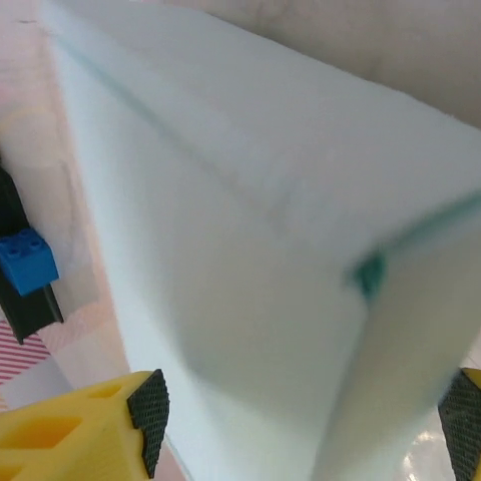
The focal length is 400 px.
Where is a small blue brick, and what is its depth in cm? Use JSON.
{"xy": [24, 256], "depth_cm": 31.5}
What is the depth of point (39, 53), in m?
0.189
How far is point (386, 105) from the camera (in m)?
0.078
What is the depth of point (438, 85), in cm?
8.1
